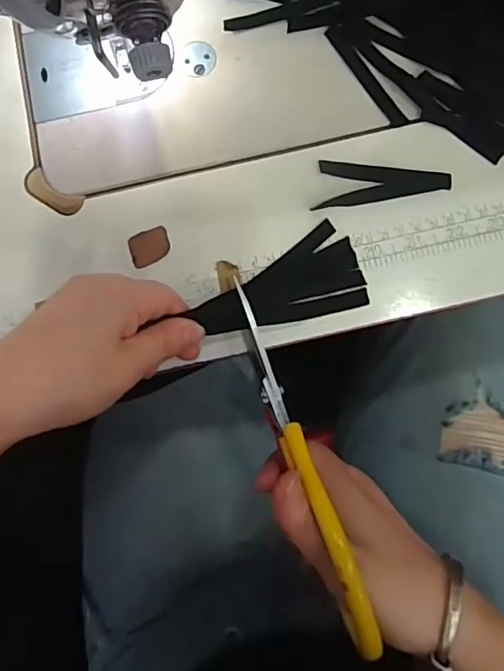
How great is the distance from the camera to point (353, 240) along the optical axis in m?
0.318

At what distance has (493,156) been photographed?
12.11 inches

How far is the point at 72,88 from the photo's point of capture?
12.29 inches

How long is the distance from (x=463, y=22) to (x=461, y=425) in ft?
1.123

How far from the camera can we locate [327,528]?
0.278 meters

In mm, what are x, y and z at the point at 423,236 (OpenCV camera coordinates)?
(104, -63, 317)

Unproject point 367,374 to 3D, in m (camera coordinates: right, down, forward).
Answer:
(0.120, 0.029, 0.590)

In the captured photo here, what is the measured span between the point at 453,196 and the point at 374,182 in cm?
4.9

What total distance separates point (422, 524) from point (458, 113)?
33.4 centimetres

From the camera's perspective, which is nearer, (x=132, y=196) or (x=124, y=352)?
(x=124, y=352)

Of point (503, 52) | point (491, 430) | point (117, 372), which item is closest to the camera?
point (117, 372)

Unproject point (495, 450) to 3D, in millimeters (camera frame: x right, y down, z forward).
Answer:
(207, 85, 500)

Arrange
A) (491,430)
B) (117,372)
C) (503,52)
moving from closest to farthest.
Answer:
(117,372), (503,52), (491,430)

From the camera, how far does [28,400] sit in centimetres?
23.5

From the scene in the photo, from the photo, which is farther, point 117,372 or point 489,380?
point 489,380

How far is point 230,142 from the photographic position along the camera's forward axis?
1.040 ft

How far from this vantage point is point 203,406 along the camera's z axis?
534 mm

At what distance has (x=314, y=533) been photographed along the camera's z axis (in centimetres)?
27.8

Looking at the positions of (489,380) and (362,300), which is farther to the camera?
(489,380)

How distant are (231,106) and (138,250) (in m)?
0.109

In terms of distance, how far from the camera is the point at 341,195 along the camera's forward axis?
312 mm

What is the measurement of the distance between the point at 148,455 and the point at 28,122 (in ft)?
0.998
